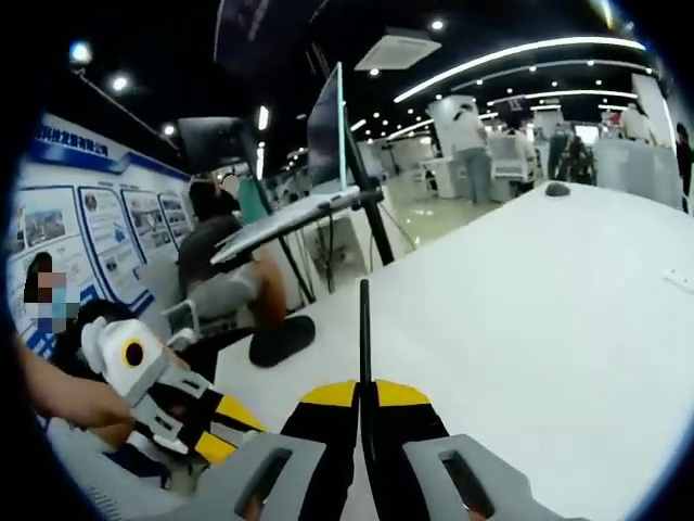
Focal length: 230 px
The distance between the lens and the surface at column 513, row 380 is 14.0cm.
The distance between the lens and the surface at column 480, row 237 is 39.8cm.
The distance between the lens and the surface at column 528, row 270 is 25.4cm.
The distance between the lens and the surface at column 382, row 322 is 27.5cm.
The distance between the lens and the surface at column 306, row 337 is 27.8cm.
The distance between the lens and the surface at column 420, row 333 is 23.5cm.
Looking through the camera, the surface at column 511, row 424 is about 10.8cm away.
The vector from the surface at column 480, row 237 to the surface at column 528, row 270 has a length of 15.8cm.
